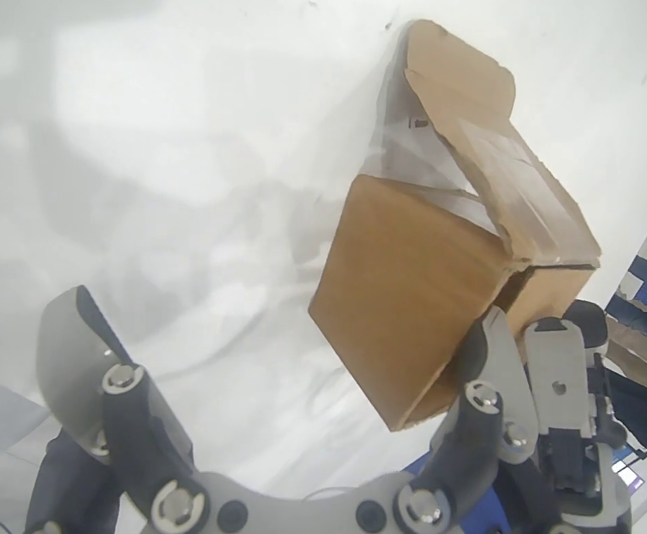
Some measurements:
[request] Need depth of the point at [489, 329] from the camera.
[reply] 10.2 cm
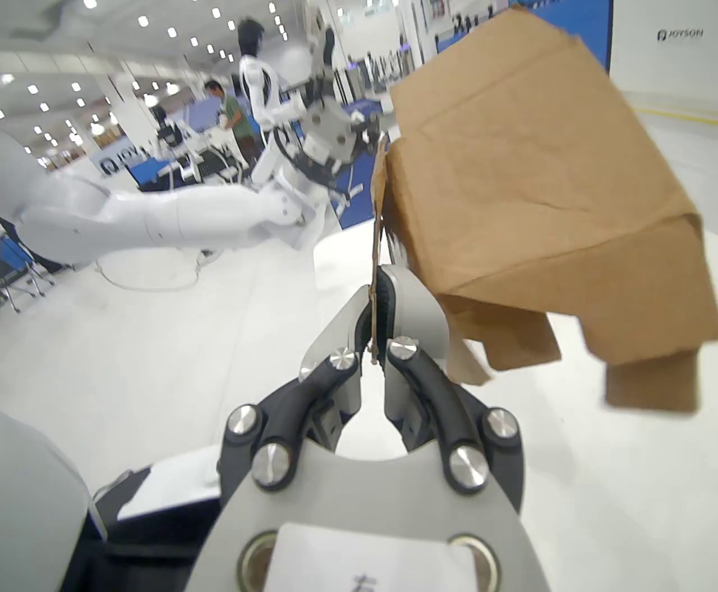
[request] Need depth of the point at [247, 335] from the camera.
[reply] 163.7 cm
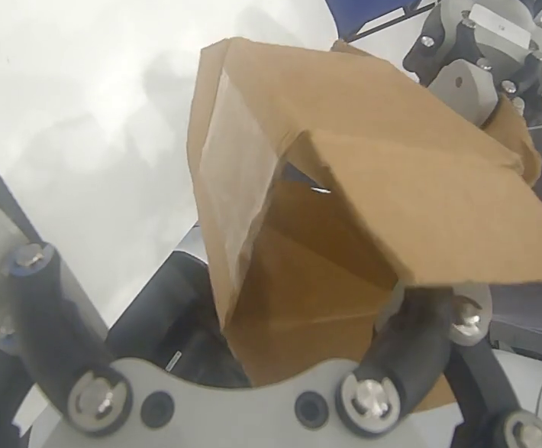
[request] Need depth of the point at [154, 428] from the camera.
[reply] 6.1 cm
